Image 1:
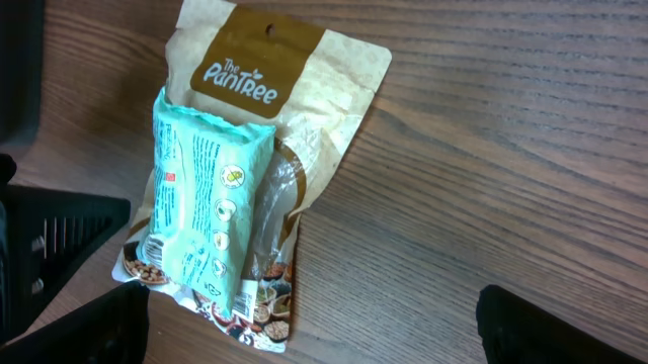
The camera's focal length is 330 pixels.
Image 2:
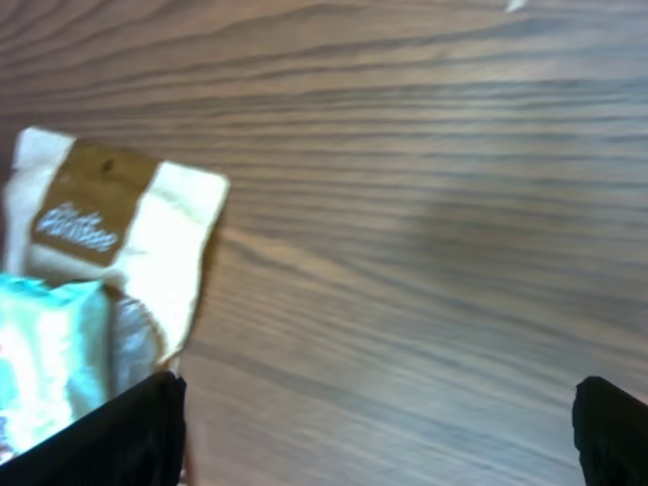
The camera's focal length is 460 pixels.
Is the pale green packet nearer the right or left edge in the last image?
left
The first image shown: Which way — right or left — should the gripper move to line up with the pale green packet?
left
